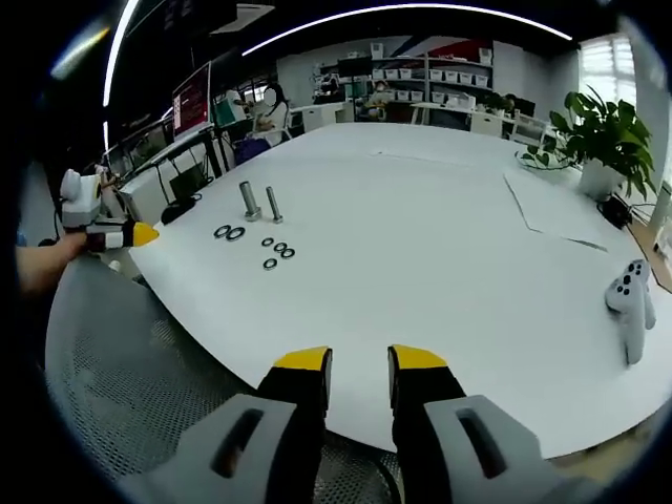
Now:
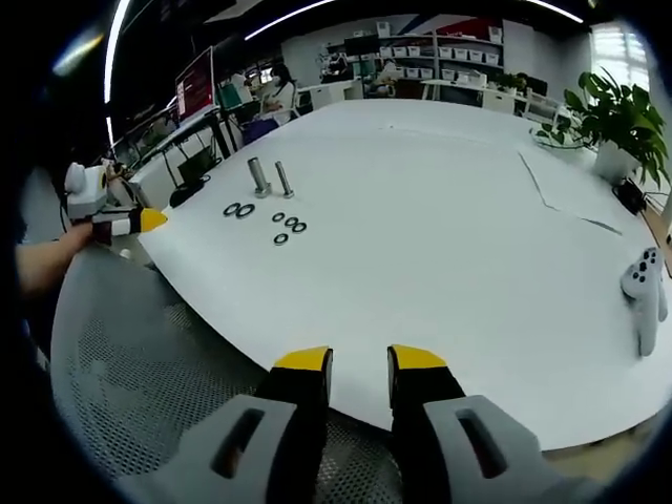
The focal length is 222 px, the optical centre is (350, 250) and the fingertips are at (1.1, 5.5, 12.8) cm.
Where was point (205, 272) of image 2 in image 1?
[195, 291]
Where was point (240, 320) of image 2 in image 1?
[229, 339]
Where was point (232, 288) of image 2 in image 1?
[222, 308]
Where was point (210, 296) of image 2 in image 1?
[199, 315]
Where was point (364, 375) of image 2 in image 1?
[362, 385]
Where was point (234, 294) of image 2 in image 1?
[223, 314]
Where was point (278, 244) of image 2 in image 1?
[267, 269]
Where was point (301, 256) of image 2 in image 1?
[290, 281]
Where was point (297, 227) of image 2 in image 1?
[286, 253]
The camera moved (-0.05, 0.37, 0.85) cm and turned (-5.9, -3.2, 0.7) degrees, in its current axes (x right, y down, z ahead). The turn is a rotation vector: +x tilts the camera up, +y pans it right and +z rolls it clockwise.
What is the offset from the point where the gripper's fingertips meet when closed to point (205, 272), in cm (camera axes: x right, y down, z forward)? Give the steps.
Same point in image 1: (195, 291)
Lens distortion: too large to triangulate
Depth by eye ≈ 24.2 cm
Right of the camera ≈ -18.9 cm
Down from the camera ≈ 2.9 cm
From the fingertips = (right, down, depth) - fingertips = (-18.9, 2.9, 24.2) - (1.1, 5.5, 12.8) = (-20.0, -2.6, 11.4) cm
If I closed now, would that point be between the fingertips? no
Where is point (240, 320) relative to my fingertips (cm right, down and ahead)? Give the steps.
Same point in image 1: (229, 339)
Lens distortion: too large to triangulate
Depth by eye ≈ 18.8 cm
Right of the camera ≈ -10.7 cm
Down from the camera ≈ 6.9 cm
From the fingertips = (right, down, depth) - fingertips = (-10.7, 6.9, 18.8) - (1.1, 5.5, 12.8) = (-11.8, 1.4, 6.0) cm
If I closed now, would that point be between the fingertips? no
